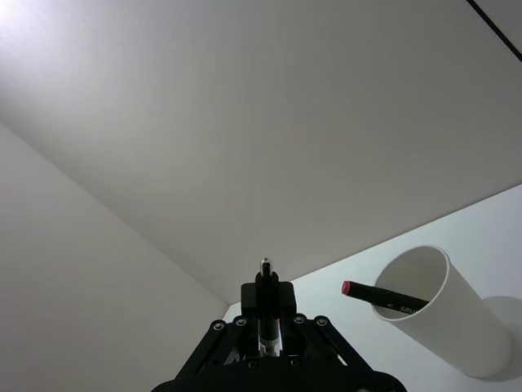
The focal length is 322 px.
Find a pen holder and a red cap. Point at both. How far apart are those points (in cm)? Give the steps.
Pen holder: pixel (457, 328), depth ≈ 27.8 cm
Red cap: pixel (347, 287), depth ≈ 32.1 cm
Offset in the image plane ≈ 8.8 cm
Depth offset = 32.1 − 27.8 = 4.3 cm
Distance = √(offset in the image plane² + depth offset²) = √(8.8² + 4.3²) = 9.8 cm
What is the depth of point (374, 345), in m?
0.461
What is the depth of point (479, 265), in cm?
40.2
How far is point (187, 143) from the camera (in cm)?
66.0
